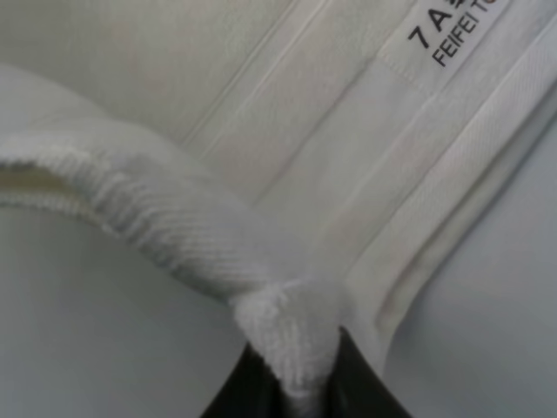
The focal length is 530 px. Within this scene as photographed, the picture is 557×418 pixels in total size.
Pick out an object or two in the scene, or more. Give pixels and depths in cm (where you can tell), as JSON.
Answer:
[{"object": "white terry towel", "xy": [218, 131], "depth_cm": 22.0}, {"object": "small white label", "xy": [449, 34], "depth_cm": 22.0}, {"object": "flat woven band", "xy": [347, 191]}, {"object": "plain white table", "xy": [78, 331], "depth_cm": 22.5}]

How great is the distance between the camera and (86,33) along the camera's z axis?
22.0 centimetres

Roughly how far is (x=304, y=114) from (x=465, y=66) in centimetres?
6.9

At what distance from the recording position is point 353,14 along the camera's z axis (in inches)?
8.65

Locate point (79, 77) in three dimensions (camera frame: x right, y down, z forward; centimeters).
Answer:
(-8.3, -5.5, 22.0)

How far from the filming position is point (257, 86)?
220mm

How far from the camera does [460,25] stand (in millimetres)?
219

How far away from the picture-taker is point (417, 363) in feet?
0.752

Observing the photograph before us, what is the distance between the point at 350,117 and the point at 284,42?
0.135 feet

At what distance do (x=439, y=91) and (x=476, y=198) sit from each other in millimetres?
47

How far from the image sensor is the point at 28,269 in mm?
225

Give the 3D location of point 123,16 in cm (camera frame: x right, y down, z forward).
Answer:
(-6.5, -8.0, 22.0)

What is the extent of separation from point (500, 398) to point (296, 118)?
0.485 feet

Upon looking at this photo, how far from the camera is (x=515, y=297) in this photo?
227mm

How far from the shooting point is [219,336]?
0.734ft
